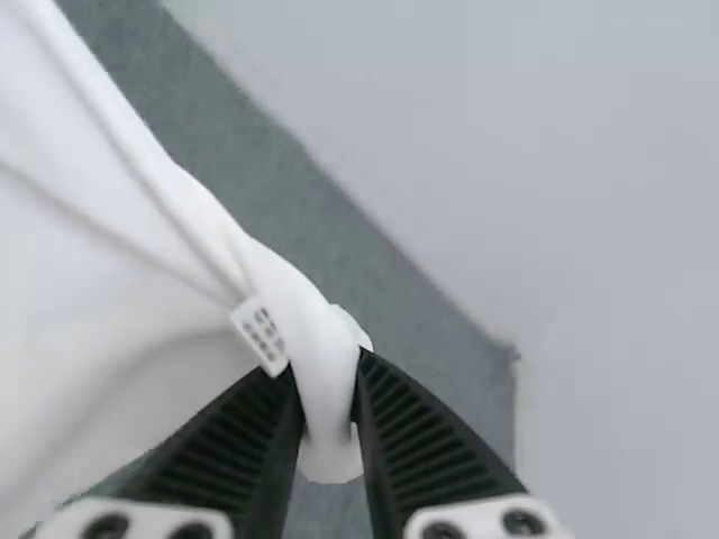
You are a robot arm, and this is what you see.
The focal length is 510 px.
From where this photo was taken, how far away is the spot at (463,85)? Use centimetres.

Roughly 42.6 cm.

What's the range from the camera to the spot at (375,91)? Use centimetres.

Approximately 44.1 cm.

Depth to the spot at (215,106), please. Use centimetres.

The depth is 40.0 cm.

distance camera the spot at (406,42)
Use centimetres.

It's 40.9 cm away.

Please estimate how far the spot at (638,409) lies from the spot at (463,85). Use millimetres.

I get 374 mm.

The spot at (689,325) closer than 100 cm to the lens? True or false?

true

